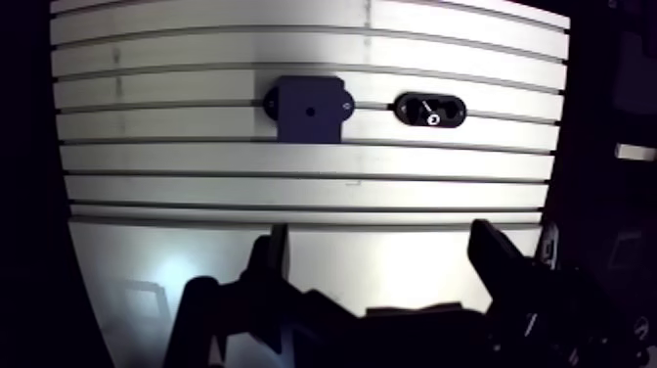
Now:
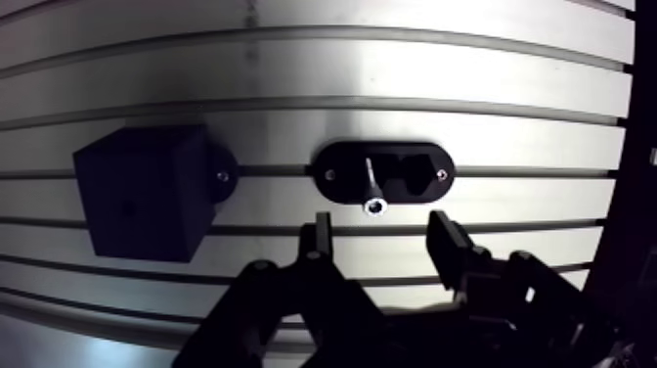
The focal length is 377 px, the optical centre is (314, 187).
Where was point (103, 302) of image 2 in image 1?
[233, 200]
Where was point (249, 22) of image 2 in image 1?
[367, 25]
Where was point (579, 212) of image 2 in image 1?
[538, 145]
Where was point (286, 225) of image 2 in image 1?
[377, 138]
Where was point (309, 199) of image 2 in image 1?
[389, 123]
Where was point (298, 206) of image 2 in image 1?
[384, 127]
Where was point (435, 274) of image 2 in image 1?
[456, 175]
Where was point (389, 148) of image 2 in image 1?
[435, 96]
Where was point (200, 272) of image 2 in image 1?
[318, 170]
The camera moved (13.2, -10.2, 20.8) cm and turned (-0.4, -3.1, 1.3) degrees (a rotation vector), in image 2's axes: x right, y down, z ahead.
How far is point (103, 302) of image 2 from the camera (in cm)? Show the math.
In image 1: (233, 200)
Lens distortion: too large to triangulate
Depth by eye ≈ 33.1 cm
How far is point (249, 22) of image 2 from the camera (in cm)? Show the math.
In image 1: (367, 25)
Lens distortion: too large to triangulate
Depth by eye ≈ 23.7 cm
